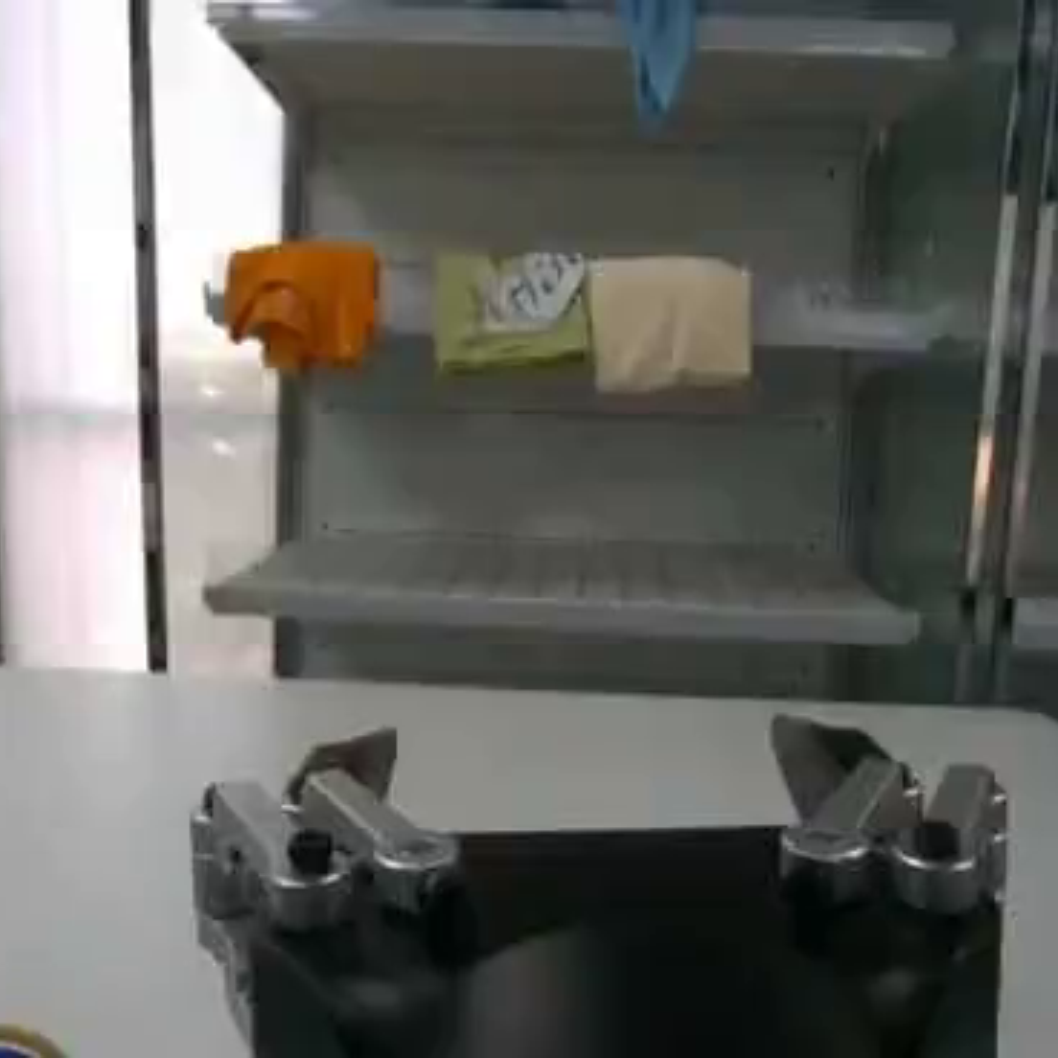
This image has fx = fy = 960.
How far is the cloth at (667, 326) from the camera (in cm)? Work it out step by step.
Actual size: about 18.6 cm
Opposite edges: (593, 326), (748, 326)
Size in pixels = 748 - 593 = 155 px
Depth = focal length * actual size / size in pixels = 960 * 18.6 / 155 = 115.2 cm
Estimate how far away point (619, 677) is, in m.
1.560
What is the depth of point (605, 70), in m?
1.237
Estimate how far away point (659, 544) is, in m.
1.533
